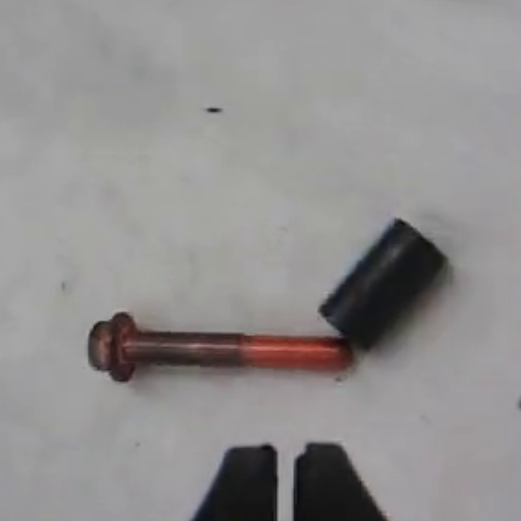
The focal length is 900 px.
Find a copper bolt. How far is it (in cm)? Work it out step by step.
Location: (120, 345)
Edges: (88, 346), (347, 346)
Apparent size = 347 − 88 = 259 px
Actual size ≈ 6.8 cm
Distance from the camera = focal length × actual size ÷ apparent size = 900 × 6.8 ÷ 259 = 23.6 cm
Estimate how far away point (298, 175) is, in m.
0.246
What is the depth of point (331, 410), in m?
0.231
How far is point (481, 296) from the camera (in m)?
0.228
